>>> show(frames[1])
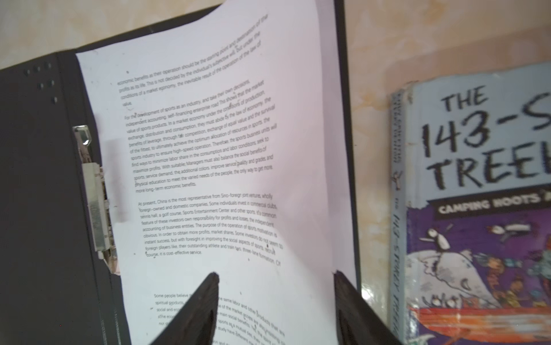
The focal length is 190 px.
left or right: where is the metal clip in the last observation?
Left

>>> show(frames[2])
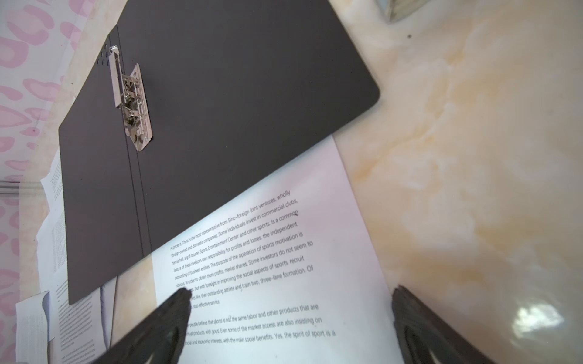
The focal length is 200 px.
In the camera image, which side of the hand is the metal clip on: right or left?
Left

